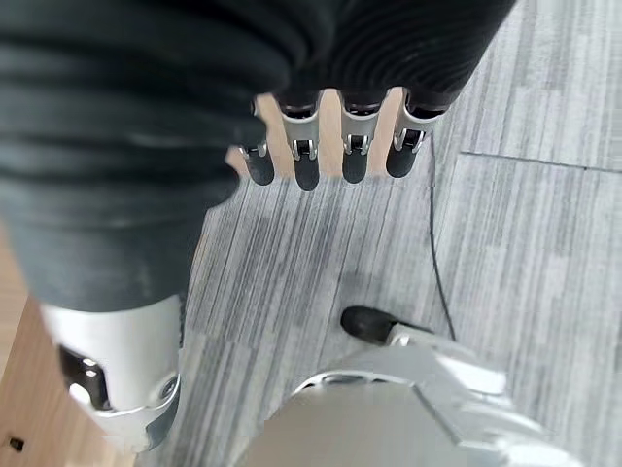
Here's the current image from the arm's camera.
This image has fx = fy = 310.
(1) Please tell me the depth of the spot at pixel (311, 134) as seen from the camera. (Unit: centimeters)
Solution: 14.8 centimeters
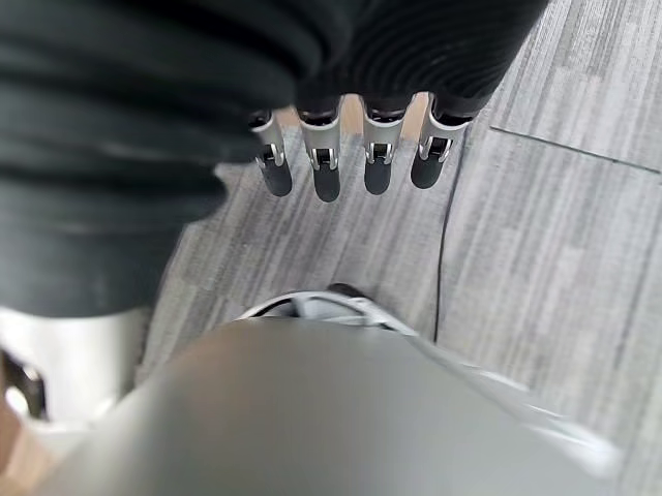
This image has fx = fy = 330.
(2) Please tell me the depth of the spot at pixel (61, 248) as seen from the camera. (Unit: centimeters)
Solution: 6.7 centimeters
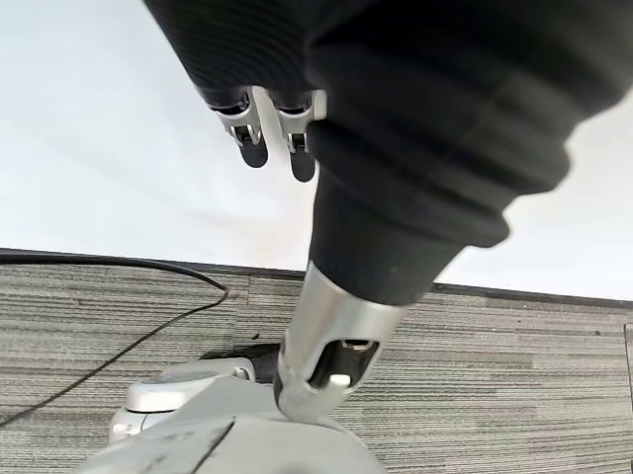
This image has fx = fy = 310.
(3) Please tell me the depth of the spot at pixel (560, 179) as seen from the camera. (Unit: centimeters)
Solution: 6.2 centimeters
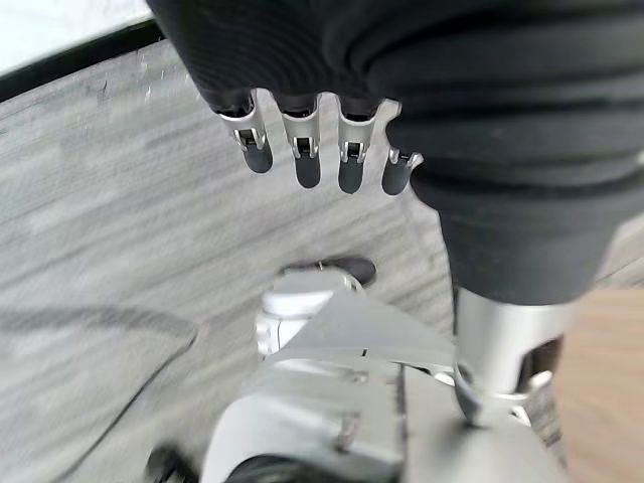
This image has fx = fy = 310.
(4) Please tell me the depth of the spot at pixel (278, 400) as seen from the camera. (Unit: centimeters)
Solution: 12.7 centimeters
